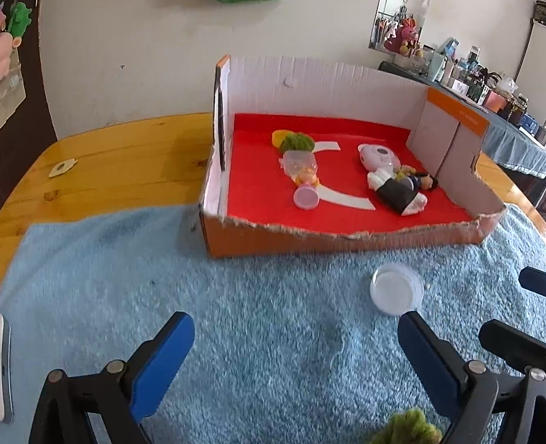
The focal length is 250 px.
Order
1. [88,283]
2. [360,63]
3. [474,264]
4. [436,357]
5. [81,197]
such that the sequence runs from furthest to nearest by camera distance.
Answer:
[360,63] → [81,197] → [474,264] → [88,283] → [436,357]

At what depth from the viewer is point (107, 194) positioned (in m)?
0.238

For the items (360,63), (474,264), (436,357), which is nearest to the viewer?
(436,357)

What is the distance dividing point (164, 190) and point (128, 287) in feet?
0.378

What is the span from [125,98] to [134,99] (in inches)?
2.03

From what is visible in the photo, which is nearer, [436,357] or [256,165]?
[436,357]

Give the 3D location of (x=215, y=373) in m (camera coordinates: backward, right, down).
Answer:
(-0.124, -0.035, 0.086)

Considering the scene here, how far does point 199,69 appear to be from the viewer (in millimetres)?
1014

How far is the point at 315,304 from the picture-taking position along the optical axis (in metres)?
0.158

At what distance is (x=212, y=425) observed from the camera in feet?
0.332

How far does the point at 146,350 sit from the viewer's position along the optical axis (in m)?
0.075

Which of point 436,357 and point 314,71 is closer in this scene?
point 436,357

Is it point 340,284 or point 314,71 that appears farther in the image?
point 314,71

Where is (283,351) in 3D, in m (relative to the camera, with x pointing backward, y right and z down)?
(-0.136, 0.005, 0.076)

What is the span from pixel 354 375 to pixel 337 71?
0.323 meters

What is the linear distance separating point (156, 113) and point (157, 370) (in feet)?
4.401

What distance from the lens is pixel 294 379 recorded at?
0.405ft

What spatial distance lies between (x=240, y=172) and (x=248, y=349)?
6.91 inches

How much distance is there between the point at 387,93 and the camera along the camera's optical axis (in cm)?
28.9

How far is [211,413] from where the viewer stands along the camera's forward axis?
10.6 centimetres

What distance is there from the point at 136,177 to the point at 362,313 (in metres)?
0.269

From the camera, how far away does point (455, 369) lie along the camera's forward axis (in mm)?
55

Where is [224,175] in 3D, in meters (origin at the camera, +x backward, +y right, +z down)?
(-0.251, -0.050, -0.047)
